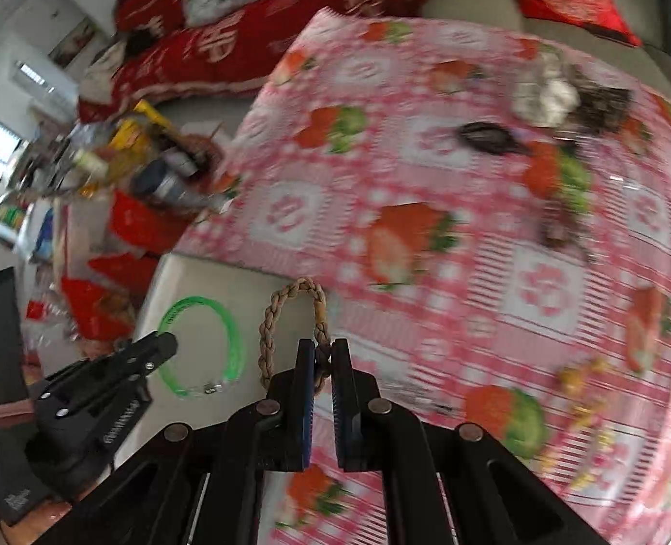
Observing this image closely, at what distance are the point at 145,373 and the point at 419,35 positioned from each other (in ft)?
1.771

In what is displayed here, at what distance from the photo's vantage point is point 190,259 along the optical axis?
0.292m

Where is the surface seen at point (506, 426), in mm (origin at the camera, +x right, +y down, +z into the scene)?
(132, 116, 177)

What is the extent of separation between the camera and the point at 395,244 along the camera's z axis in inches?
9.91

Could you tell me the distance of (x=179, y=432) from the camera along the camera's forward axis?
5.9 cm

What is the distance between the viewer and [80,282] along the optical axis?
443mm

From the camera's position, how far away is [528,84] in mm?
226

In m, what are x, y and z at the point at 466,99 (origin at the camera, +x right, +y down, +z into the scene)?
(0.153, -0.198, 0.278)

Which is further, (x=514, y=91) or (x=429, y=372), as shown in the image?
(x=514, y=91)

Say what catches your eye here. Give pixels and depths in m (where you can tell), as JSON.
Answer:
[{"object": "brown braided rope bracelet", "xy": [268, 331]}, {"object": "pink strawberry cloth", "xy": [473, 283], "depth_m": 0.220}]

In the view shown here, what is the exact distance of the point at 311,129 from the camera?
0.331 metres

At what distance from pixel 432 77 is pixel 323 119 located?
15.4cm

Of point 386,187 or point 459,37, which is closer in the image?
point 386,187

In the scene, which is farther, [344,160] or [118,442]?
[344,160]

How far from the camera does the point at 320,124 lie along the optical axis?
32.9 cm

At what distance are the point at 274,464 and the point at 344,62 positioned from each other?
47.3cm

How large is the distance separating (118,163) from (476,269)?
776 millimetres

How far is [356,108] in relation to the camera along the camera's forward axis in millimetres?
321
